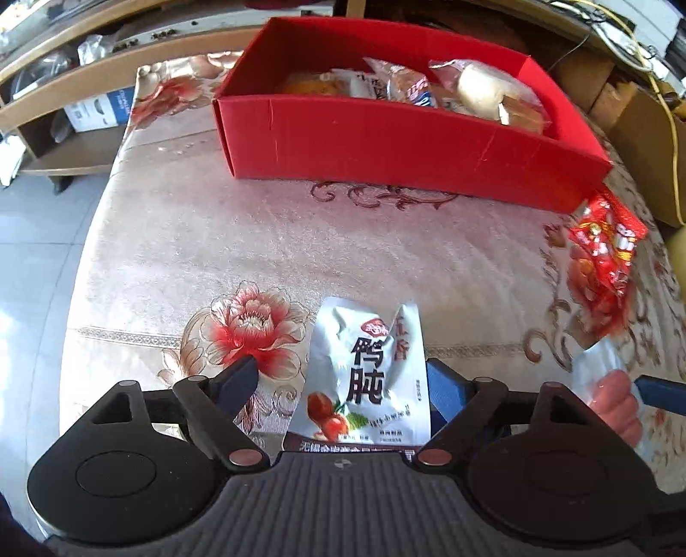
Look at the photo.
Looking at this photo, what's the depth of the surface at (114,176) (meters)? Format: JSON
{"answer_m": 0.211}

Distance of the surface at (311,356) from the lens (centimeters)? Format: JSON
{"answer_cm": 14.6}

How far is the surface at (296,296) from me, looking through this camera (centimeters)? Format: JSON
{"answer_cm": 17.9}

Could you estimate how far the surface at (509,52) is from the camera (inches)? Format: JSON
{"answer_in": 9.5}

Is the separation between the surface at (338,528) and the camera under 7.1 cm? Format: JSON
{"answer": true}

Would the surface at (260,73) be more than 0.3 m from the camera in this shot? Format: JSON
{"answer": false}

